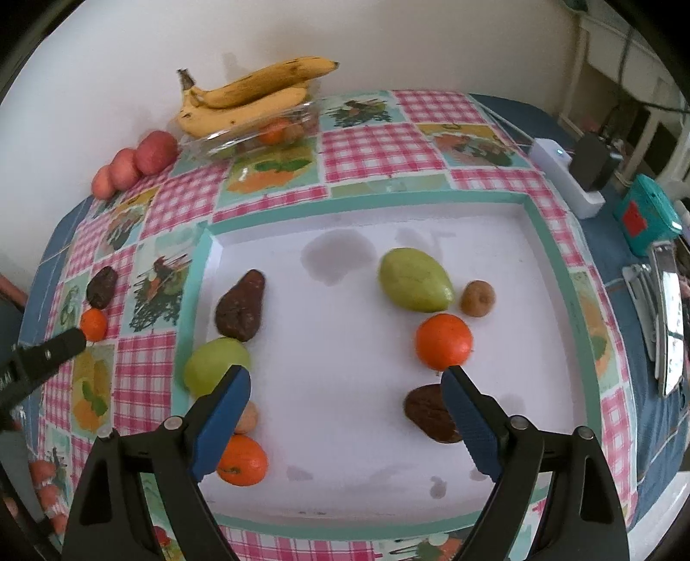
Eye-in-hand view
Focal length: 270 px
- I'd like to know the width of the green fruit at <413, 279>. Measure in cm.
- 3.7 cm.
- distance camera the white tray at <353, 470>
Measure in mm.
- 143 mm.
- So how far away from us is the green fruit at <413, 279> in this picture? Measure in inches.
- 6.1 in.
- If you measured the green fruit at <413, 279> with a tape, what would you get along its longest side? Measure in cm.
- 5.1 cm.
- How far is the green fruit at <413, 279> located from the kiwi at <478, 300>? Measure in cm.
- 4.8 cm.
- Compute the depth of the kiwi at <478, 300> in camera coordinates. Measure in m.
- 0.157 m.
